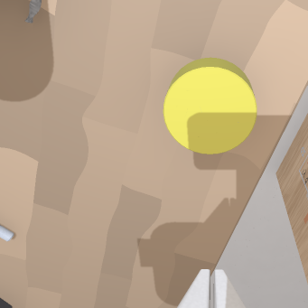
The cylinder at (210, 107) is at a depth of 7.5 inches.
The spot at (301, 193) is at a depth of 30.6 inches.
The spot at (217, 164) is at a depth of 9.2 inches.
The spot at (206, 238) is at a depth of 10.5 inches.
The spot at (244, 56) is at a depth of 7.6 inches.
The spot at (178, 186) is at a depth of 9.7 inches.
